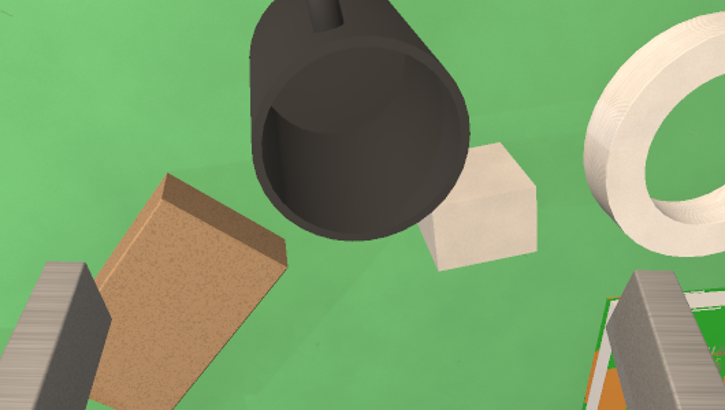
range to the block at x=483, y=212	11.1in
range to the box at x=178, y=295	11.9in
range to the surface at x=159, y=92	11.3in
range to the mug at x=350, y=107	11.7in
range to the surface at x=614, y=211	12.6in
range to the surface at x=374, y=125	11.7in
